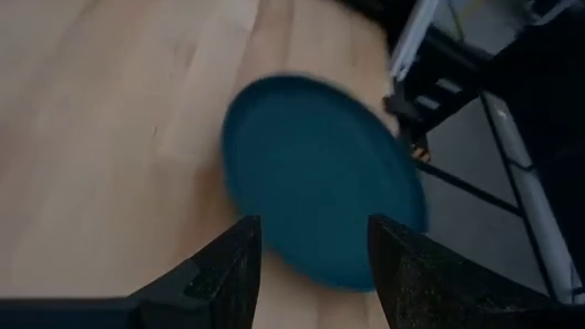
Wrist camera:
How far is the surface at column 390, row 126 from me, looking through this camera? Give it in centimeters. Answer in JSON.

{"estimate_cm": 43.5}

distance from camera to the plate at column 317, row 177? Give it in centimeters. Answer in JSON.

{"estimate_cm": 31.7}

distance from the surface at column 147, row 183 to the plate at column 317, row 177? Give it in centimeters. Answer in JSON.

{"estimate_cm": 14.1}

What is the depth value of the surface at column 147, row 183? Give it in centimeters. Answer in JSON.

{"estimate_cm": 24.5}

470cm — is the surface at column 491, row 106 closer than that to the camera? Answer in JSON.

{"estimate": true}

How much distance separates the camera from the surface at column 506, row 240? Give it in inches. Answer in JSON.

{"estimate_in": 78.7}

